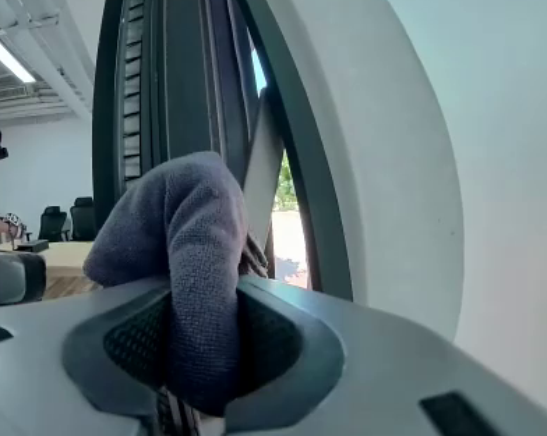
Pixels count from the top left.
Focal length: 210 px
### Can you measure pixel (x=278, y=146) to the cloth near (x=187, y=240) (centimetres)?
Just about 11.5 centimetres.

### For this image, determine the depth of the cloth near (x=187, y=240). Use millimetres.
I'd say 89 millimetres.

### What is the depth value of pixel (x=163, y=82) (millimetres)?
It's 110 millimetres away.

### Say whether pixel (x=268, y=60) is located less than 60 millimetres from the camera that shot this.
No.

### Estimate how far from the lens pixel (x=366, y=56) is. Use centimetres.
Depth: 13.2 centimetres.

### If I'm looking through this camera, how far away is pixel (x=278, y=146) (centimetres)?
I'd say 17.1 centimetres.

